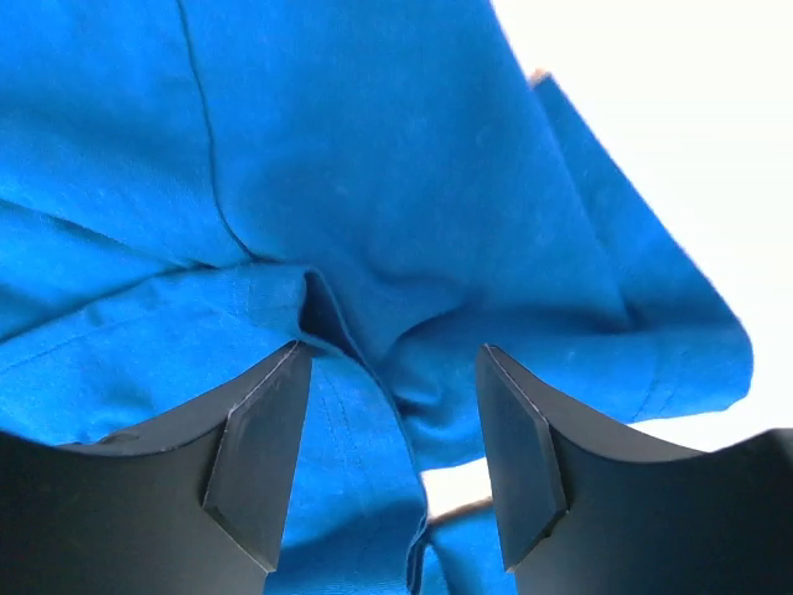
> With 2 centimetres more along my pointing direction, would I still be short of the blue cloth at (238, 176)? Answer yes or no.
Yes.
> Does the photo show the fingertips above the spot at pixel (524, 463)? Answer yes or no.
Yes.
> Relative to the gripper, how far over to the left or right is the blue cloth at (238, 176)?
4.7 centimetres to the left.
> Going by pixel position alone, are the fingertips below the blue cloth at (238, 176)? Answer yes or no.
Yes.
